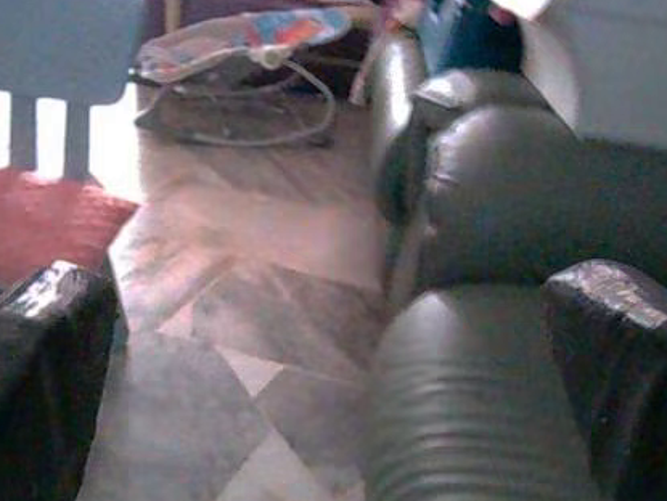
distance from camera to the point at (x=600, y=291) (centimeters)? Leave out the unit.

9.3

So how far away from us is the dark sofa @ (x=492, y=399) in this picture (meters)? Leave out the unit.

0.558

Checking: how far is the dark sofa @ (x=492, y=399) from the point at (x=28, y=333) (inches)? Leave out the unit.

20.7

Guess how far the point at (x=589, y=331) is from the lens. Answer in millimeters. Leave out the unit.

93

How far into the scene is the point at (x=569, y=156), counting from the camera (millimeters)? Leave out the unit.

708

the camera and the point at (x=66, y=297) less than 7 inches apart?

yep

